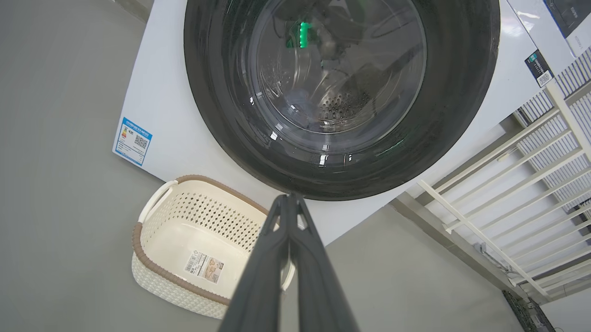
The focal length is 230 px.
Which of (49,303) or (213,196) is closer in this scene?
(49,303)

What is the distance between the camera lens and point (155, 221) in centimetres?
40.9

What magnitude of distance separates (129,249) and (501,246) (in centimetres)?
207.2

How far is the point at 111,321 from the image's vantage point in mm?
326

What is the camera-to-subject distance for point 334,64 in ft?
1.21

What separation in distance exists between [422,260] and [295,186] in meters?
1.07

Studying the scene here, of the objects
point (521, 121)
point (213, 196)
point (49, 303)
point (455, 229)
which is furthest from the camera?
point (455, 229)

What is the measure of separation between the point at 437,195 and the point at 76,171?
63.16 inches

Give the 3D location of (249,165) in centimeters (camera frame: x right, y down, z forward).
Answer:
(-8.6, 0.8, 42.2)

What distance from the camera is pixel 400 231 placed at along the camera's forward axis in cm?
120.8

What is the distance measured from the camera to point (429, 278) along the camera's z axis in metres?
1.06

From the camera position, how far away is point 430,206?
4.777 feet

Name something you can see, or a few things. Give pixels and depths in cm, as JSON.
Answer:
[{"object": "white railing", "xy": [507, 185], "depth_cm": 126.8}]

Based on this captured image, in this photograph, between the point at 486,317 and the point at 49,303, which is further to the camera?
the point at 486,317

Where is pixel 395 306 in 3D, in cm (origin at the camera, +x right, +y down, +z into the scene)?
(35.2, 50.5, 76.7)

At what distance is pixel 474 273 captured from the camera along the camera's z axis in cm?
146.1

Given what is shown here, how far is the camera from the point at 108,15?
2.647 feet

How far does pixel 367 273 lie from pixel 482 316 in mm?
962
